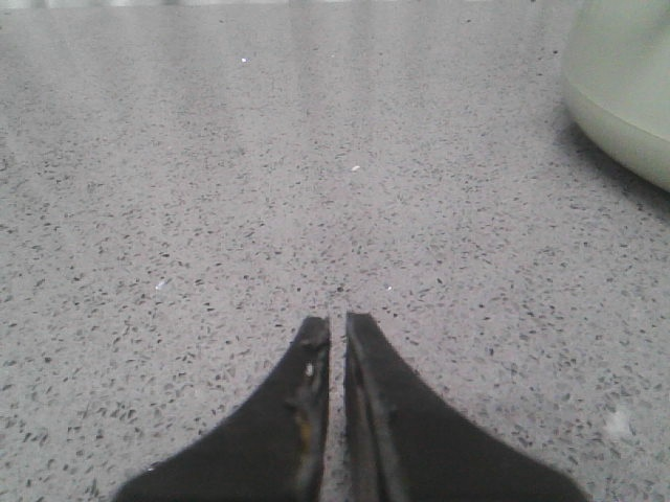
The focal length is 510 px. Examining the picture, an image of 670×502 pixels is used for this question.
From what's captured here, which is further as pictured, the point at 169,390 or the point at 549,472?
the point at 169,390

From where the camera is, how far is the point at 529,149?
29.4cm

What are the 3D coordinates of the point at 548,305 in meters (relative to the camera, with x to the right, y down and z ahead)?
(0.078, 0.028, 0.190)

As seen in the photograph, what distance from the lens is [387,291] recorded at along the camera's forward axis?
198 millimetres

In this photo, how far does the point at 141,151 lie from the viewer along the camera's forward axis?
298mm

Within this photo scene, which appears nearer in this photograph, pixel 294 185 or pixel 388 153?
pixel 294 185

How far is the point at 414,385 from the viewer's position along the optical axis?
0.268ft

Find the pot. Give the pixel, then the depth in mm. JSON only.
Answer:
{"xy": [623, 85], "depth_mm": 226}

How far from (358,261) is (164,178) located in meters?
0.122

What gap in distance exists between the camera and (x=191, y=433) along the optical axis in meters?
0.150

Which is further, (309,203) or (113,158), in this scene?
(113,158)

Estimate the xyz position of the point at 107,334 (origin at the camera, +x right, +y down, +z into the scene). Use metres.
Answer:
(-0.080, 0.036, 0.182)

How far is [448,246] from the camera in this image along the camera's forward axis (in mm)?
220

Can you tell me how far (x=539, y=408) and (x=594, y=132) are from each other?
0.513ft

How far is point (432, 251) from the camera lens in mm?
217

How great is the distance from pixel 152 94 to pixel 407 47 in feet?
0.736

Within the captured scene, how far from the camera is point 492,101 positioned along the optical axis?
0.352 metres

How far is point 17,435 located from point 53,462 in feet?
0.054
